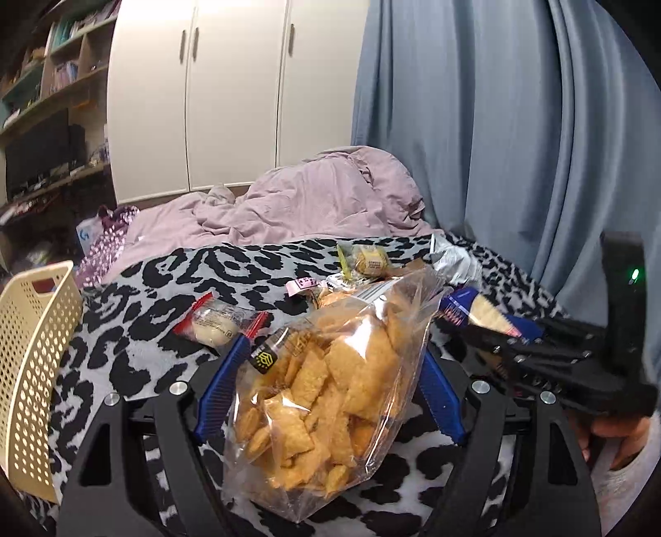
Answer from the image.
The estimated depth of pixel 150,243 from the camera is 23.5 in.
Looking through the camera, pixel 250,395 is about 3.9 in away.
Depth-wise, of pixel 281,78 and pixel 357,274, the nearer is pixel 357,274.
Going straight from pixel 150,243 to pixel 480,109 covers 38.9 in.
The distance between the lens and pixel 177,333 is 7.8 in.
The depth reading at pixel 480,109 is 19.0 in.
